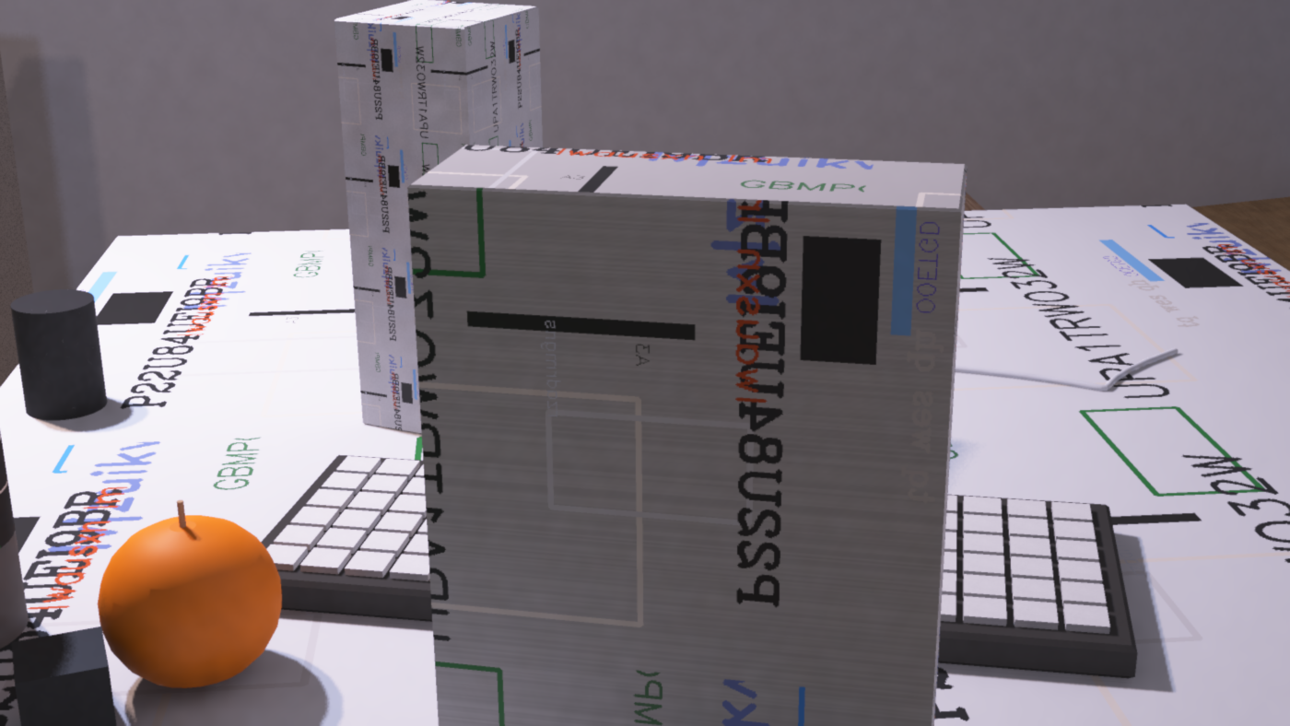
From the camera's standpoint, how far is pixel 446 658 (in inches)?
21.55

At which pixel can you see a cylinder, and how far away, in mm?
(59,354), 869 mm

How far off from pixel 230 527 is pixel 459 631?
0.414 feet

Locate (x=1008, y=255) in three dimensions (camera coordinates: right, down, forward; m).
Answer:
(0.250, -0.074, 1.155)

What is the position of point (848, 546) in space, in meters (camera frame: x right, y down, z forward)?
(0.061, 0.055, 0.505)

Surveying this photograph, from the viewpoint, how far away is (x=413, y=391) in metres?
0.852

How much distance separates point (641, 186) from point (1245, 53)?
4601 millimetres

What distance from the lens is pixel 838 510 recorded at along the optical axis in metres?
0.501

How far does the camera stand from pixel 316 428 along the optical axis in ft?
2.845

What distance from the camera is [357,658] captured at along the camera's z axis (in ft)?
2.120

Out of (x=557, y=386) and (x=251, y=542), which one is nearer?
(x=557, y=386)

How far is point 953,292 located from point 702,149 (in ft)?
12.514

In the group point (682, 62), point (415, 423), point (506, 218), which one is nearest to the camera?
point (506, 218)

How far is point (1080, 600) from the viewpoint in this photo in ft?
2.133

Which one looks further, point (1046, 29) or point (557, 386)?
point (1046, 29)

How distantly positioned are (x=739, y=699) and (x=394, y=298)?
37.2 cm

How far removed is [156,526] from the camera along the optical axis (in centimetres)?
62.0

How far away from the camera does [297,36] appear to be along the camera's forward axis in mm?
3831
